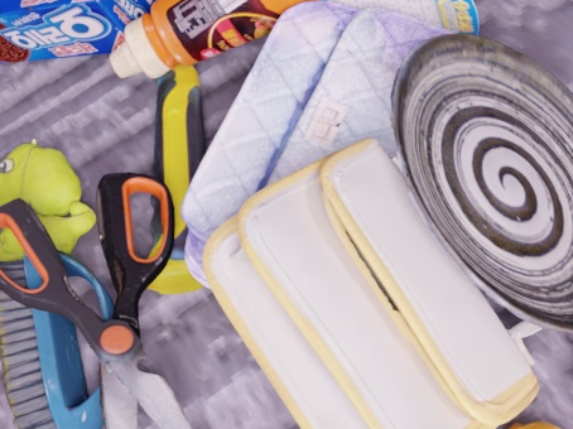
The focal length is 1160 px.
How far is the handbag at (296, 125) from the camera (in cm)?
68.3
